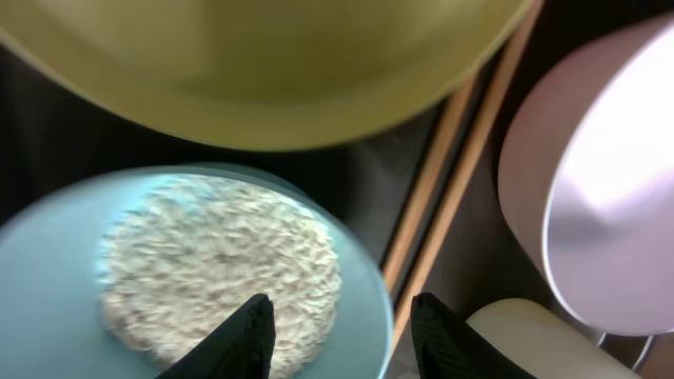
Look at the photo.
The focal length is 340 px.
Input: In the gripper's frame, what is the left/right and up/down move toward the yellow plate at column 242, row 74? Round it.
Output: 0.03 m left / 0.06 m up
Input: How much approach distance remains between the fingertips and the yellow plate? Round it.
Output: 0.05 m
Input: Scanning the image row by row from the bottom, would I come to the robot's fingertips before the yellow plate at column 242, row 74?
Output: yes
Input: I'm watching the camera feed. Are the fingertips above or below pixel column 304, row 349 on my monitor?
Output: above
